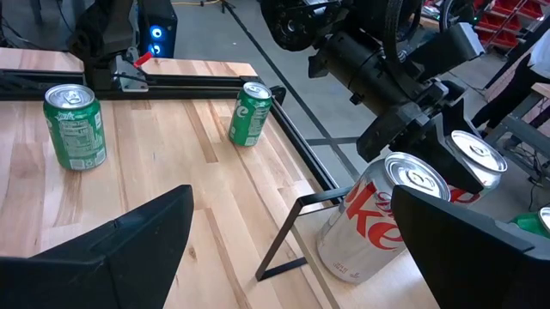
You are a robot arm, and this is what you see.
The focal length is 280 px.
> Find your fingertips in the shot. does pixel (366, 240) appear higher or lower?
Pixel (366, 240) is lower in the shot.
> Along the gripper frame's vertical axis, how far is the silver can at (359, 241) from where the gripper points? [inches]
It's 3.6in down in the gripper's frame.
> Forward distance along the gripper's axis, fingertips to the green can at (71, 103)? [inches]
The green can at (71, 103): 10.2in.
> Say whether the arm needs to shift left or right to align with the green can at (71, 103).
My answer: left.
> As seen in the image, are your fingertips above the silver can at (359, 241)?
Yes.
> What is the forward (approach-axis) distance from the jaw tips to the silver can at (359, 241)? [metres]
Estimated 0.090m.
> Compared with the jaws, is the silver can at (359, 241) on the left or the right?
That's right.
